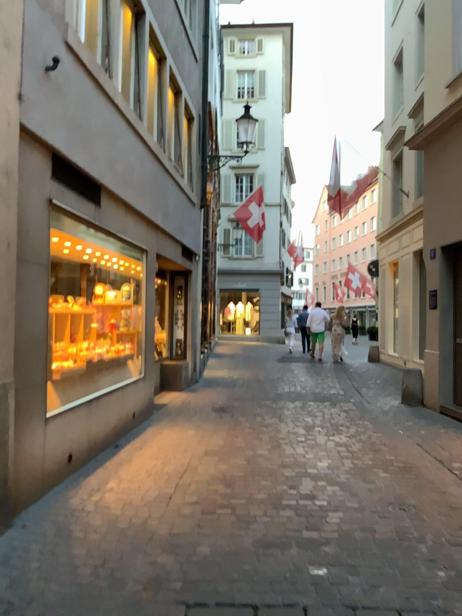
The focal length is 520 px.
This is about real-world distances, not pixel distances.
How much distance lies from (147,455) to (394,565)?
2624 mm

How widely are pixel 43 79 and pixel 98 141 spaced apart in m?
1.12

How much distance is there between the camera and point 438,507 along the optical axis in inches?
145

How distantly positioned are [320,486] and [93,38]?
425 centimetres

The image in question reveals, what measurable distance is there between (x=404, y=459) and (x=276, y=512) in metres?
1.82

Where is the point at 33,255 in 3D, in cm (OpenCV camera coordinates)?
(-127, -30, 333)

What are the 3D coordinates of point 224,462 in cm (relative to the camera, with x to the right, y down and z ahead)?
(-6, 147, 472)

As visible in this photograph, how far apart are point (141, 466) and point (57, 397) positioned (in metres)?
0.96

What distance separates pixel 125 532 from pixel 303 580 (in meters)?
1.17

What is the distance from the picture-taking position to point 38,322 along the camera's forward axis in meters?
3.36

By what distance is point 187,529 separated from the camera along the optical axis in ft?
10.7

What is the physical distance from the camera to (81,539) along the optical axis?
306cm

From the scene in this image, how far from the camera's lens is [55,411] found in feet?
13.0

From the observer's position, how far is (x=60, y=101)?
3.89 meters

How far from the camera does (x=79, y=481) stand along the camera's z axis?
4.00 m

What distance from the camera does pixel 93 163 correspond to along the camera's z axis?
4594 mm

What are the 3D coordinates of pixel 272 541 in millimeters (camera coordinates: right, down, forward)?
(252, 1444, 3098)

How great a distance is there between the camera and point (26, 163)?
3311 mm
